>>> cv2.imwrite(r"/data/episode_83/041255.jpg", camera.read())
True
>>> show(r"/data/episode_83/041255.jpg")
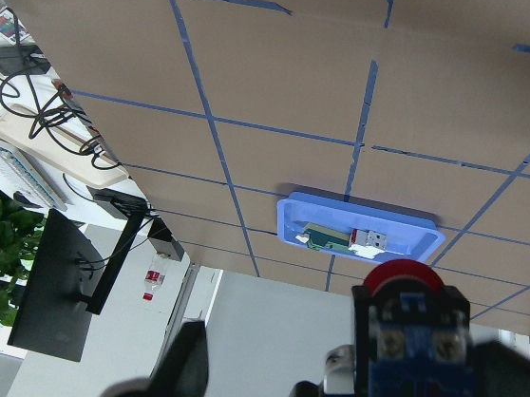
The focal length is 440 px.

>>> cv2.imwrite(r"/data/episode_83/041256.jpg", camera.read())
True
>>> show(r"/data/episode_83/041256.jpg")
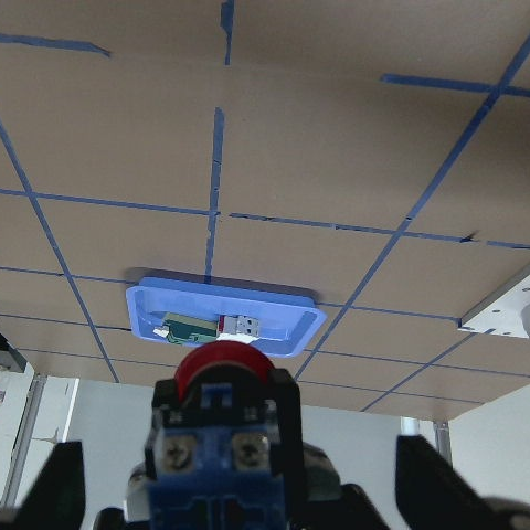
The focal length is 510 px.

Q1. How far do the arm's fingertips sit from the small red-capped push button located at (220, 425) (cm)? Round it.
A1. 2 centimeters.

